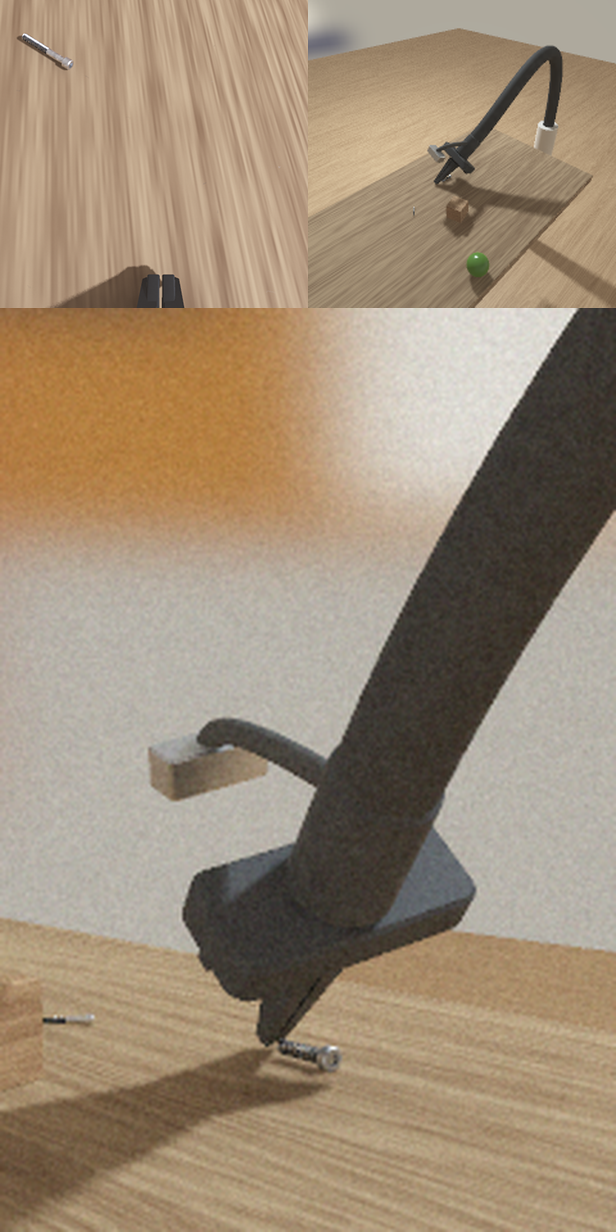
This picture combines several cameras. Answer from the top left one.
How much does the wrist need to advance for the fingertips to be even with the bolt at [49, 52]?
79 mm.

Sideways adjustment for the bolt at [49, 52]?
Left 63 mm.

